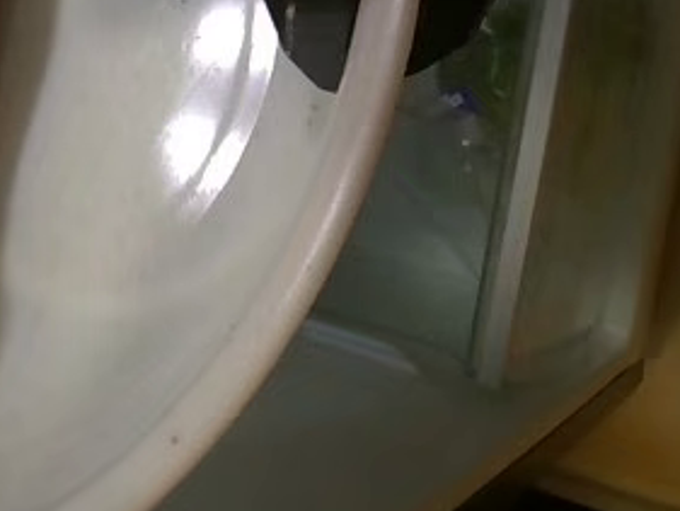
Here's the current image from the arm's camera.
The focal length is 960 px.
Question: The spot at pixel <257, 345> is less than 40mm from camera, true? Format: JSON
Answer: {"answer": false}

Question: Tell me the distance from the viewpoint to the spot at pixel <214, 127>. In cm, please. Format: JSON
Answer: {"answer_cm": 12.1}

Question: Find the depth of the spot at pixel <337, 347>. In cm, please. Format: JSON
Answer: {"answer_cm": 52.6}

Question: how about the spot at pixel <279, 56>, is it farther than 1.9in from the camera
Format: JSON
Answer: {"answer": true}

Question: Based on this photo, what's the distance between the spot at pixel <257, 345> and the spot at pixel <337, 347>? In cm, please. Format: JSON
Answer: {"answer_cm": 44.7}

